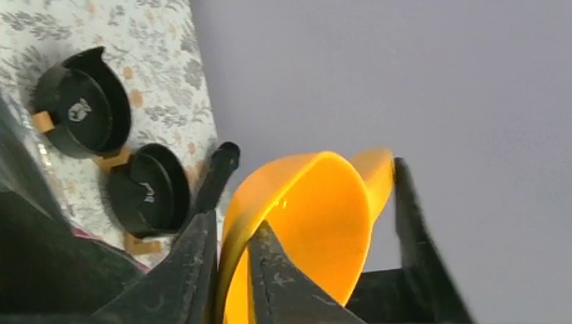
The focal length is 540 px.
1. Find the depth of the spot at (104, 172).
1. 406 mm
2. 695 mm
2.
2. Find the depth of the spot at (41, 23).
1. 652 mm
2. 413 mm
3. 1032 mm
4. 261 mm
1.
3. Find the depth of the spot at (430, 244).
1. 1798 mm
2. 535 mm
3. 292 mm
4. 981 mm
3.
4. Find the depth of the spot at (357, 239).
1. 201 mm
2. 118 mm
3. 342 mm
1.
